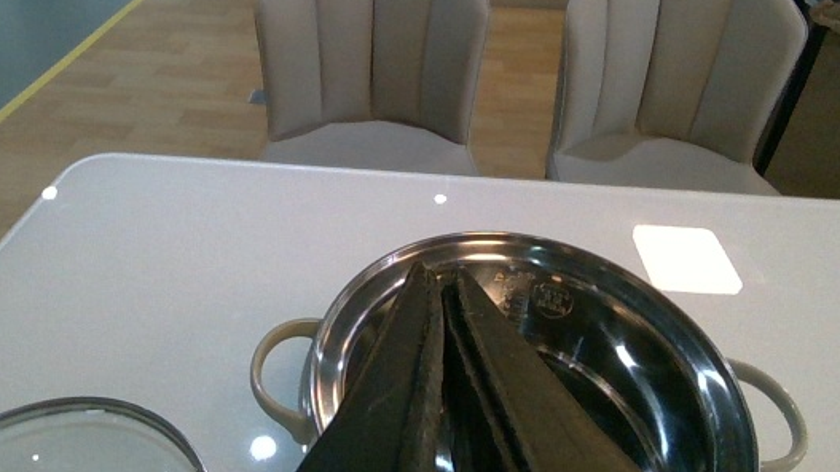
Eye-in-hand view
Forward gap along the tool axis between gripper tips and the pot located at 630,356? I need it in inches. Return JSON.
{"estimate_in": 8.3}
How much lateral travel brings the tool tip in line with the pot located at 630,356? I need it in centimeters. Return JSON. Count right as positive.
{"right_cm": 15.4}
